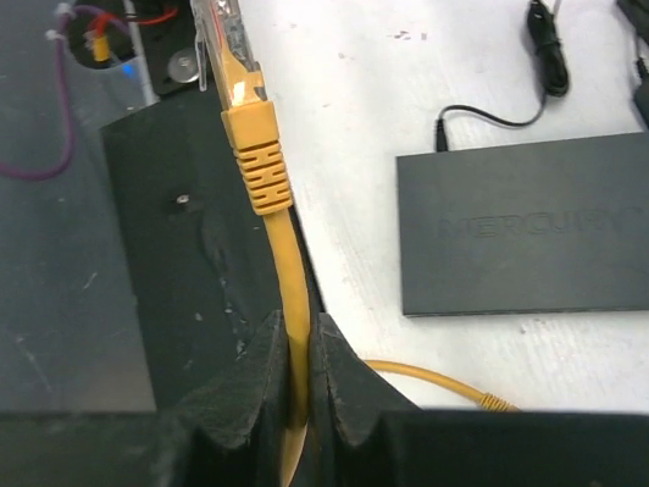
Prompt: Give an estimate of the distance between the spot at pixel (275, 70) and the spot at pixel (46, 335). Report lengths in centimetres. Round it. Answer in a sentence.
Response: The spot at pixel (275, 70) and the spot at pixel (46, 335) sit about 27cm from each other.

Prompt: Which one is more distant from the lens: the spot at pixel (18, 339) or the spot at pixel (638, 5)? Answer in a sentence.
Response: Of the two, the spot at pixel (18, 339) and the spot at pixel (638, 5), the farther is the spot at pixel (18, 339).

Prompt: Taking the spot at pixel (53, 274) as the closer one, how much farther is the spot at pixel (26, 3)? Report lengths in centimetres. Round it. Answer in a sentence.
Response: The spot at pixel (26, 3) is more remote from the camera than the spot at pixel (53, 274) by 7cm.

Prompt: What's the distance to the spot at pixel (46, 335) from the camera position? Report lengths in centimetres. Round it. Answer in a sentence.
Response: The camera sees the spot at pixel (46, 335) at a depth of 40cm.

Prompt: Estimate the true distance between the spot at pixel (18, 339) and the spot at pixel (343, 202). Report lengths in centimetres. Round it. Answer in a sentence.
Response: The estimated distance from the spot at pixel (343, 202) to the spot at pixel (18, 339) is 27cm.

